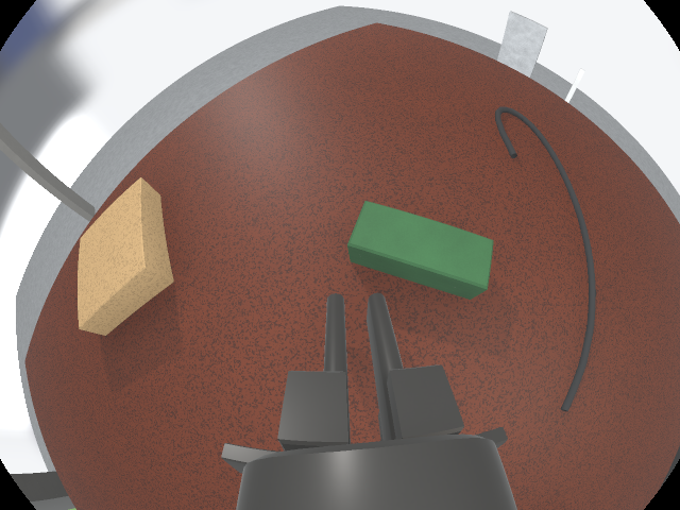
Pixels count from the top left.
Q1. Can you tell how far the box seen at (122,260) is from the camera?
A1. 141 mm

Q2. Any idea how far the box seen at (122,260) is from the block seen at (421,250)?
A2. 214 mm

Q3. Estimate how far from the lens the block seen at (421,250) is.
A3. 127 mm

